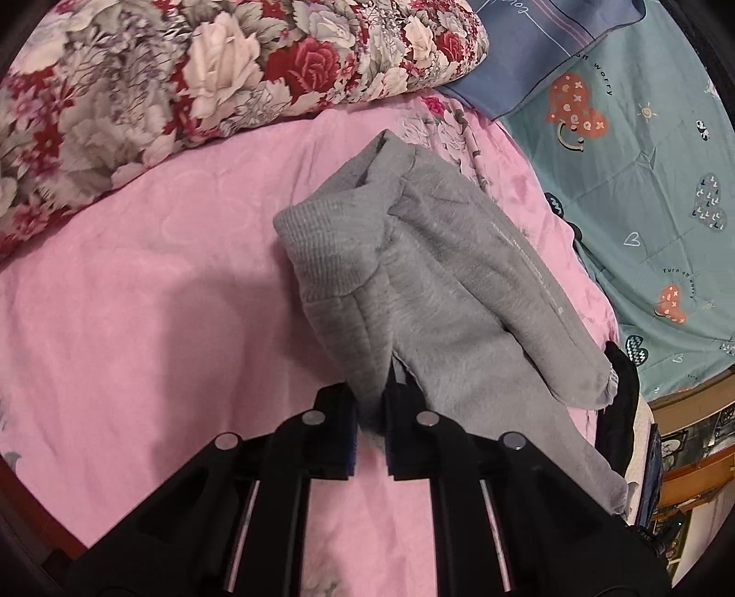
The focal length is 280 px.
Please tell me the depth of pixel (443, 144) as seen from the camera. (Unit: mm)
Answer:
353
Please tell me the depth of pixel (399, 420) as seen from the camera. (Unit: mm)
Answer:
81
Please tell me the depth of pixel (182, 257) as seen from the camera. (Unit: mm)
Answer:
135
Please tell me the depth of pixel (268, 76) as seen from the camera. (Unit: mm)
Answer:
145
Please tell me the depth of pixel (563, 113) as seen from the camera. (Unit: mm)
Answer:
397
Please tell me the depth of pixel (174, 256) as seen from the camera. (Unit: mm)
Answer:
132
